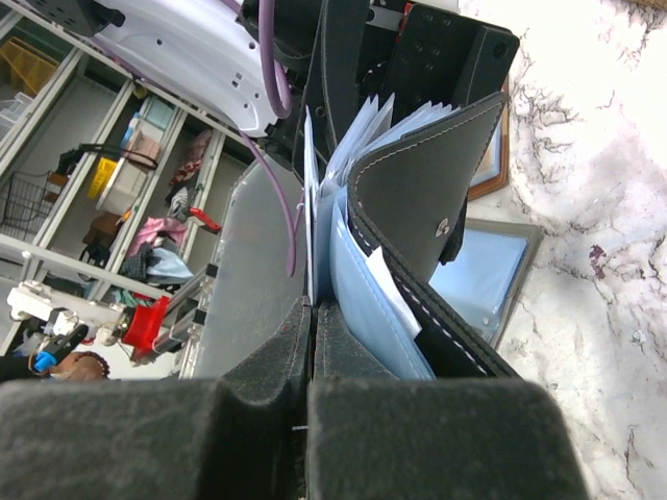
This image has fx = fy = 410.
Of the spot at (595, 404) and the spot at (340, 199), the spot at (595, 404) is lower.
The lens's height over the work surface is 268 millimeters.
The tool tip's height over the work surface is 190 millimeters.
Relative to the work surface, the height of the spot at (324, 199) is 221 millimeters.
